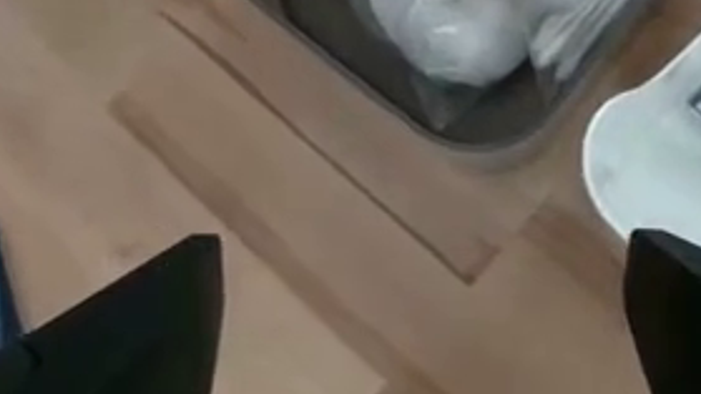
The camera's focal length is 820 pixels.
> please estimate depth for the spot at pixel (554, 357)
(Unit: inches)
11.1 in
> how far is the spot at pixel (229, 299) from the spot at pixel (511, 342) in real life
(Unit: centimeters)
10.3 cm
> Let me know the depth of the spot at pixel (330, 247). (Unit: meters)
0.303 m
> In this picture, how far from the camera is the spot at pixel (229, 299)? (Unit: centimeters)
30.7 cm
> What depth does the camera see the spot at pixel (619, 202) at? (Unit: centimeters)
27.3 cm
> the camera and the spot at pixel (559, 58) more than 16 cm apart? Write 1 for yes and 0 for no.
1
